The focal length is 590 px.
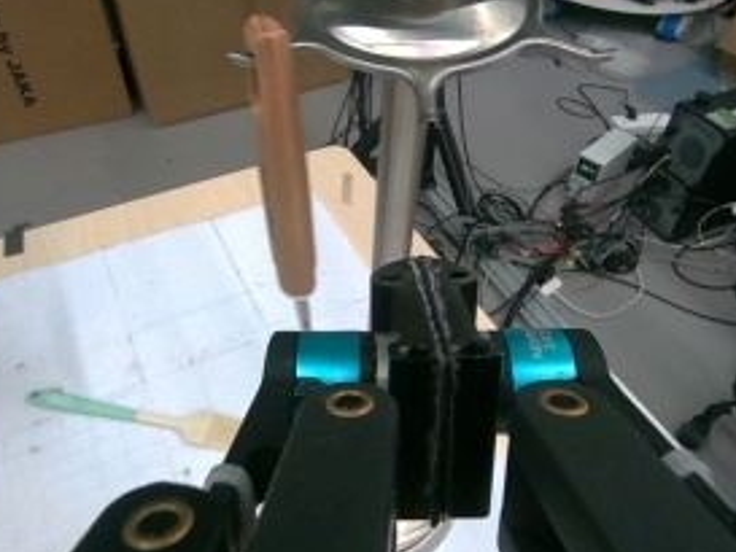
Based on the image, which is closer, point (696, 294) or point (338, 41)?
point (338, 41)

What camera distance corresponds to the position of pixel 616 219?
1.661 metres

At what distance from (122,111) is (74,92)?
0.530 feet

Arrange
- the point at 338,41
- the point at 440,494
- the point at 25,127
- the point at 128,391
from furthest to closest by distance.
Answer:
the point at 25,127
the point at 128,391
the point at 338,41
the point at 440,494

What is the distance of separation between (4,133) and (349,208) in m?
1.607

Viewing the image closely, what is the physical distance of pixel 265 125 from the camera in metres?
0.199

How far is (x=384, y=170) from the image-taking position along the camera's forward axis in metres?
0.250

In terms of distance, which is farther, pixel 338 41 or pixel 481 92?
pixel 481 92

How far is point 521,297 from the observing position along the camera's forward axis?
1.454m

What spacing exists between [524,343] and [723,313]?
5.351 feet

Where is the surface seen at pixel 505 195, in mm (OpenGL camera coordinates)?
(382, 225, -1645)

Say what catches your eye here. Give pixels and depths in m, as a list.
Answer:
- wooden handle (279, 168): 0.213 m

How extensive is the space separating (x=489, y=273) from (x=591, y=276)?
0.909 feet

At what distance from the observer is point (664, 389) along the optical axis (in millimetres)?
1312

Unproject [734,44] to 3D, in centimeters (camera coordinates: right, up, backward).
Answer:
(138.3, 87.5, -223.4)

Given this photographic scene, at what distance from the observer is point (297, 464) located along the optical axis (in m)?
0.060

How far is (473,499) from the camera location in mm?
91

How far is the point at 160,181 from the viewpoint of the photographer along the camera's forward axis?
175.1cm
